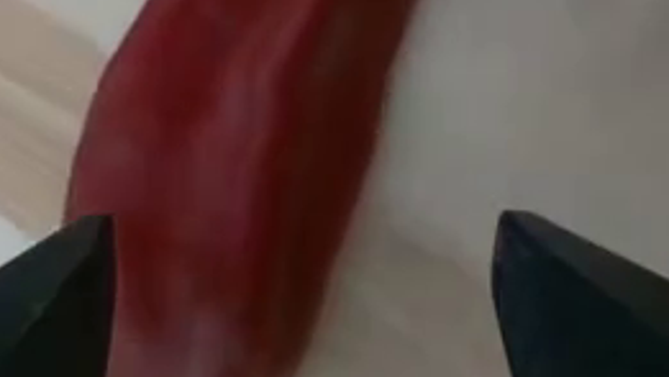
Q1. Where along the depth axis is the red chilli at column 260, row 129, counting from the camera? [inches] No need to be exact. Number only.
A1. 5

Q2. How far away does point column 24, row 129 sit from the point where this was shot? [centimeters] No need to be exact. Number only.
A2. 14

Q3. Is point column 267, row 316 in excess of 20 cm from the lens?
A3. No.

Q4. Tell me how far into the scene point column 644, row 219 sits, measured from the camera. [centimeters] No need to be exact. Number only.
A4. 13

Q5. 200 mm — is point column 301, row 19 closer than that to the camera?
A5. Yes.

